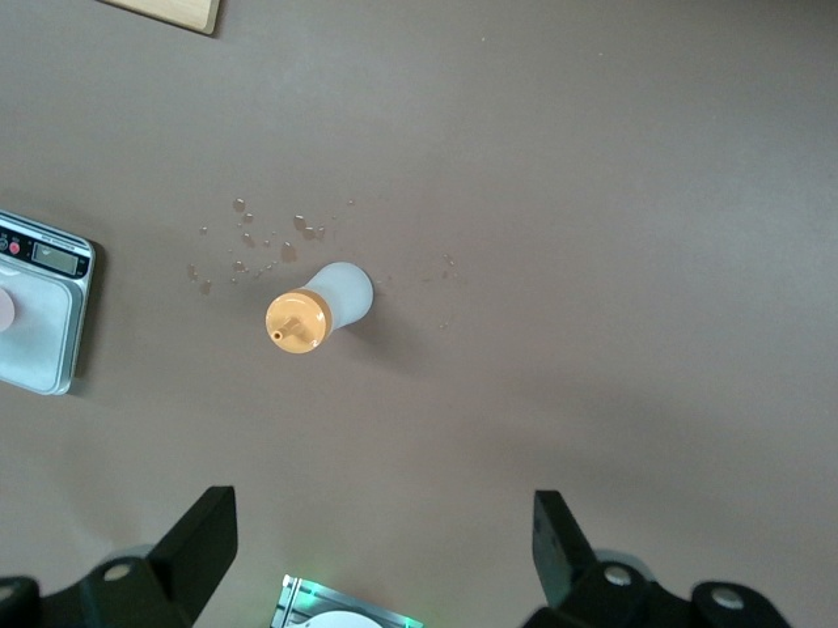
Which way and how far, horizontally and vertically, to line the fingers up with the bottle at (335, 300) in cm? 6.7 to the left, 3.8 up
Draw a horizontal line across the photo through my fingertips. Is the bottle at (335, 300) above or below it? above
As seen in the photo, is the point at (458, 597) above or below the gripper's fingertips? below
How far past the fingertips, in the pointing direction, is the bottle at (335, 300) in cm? 31.7
